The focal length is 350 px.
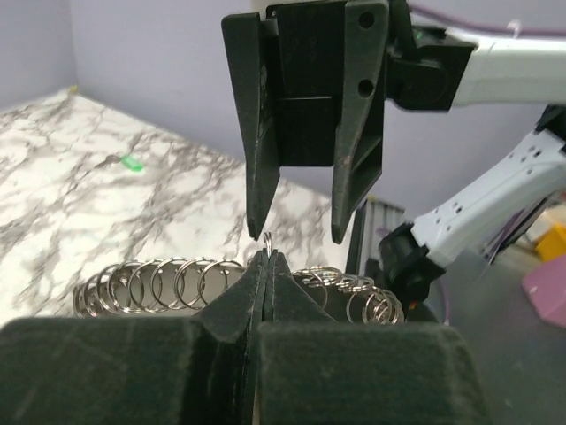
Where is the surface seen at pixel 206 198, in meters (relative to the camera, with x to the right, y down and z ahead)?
(-0.147, -0.033, 0.644)

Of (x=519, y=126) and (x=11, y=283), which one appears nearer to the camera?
(x=11, y=283)

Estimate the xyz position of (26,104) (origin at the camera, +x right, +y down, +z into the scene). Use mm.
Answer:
(-525, -227, 695)

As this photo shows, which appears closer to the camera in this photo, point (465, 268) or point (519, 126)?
point (519, 126)

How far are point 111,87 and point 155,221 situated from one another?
437 mm

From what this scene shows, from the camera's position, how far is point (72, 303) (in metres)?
0.421

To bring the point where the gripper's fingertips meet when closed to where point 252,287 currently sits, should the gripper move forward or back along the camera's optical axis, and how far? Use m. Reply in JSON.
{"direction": "back", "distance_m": 0.047}

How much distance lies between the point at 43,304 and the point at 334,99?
0.414m

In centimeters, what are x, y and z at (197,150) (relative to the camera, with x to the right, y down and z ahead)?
(-19.1, -14.3, 75.3)

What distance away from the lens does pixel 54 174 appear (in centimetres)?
57.2

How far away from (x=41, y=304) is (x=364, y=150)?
421 millimetres

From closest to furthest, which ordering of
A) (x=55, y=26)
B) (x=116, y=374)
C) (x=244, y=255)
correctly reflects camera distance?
1. (x=116, y=374)
2. (x=244, y=255)
3. (x=55, y=26)

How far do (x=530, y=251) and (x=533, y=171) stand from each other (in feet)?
1.933

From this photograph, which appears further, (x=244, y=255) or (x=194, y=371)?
(x=244, y=255)

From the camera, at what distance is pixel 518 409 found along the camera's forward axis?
0.498m

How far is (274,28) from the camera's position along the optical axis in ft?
0.666

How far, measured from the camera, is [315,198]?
29.66 inches

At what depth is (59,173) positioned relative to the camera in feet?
1.899

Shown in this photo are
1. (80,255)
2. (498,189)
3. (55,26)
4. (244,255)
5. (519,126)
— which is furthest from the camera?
(55,26)

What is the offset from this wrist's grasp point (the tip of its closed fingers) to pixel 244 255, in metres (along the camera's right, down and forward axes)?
(-0.060, 0.044, 0.418)

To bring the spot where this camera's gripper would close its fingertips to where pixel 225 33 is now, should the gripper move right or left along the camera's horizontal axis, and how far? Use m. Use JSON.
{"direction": "left", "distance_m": 0.027}

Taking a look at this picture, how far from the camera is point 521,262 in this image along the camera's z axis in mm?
807

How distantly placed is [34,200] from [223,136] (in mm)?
401

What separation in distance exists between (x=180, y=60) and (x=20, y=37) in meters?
0.287

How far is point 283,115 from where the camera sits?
228 millimetres

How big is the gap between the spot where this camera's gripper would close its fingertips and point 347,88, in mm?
102

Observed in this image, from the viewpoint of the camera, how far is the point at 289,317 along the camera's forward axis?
8.0 centimetres
